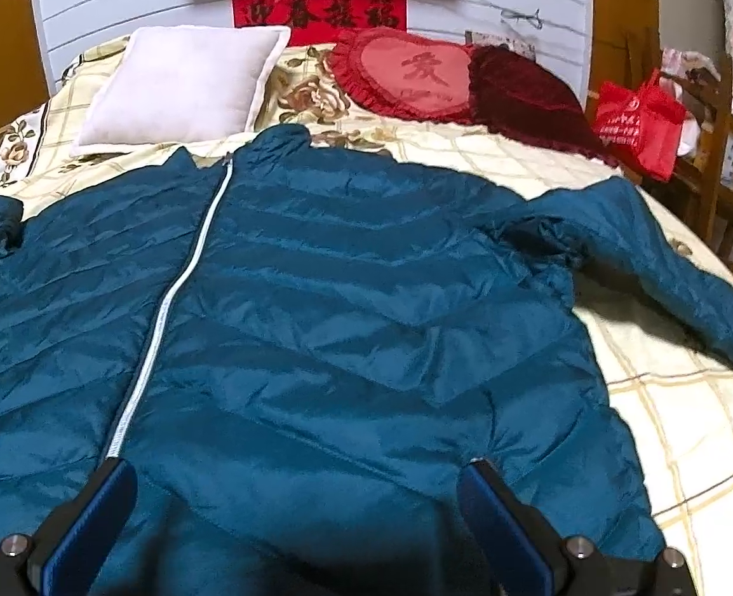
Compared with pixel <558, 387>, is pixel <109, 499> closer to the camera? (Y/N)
Y
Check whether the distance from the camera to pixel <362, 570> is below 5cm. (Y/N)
N
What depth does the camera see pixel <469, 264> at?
25.8cm
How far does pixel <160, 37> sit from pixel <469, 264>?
88.3cm
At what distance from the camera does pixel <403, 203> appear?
34.6cm
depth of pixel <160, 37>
66.1cm
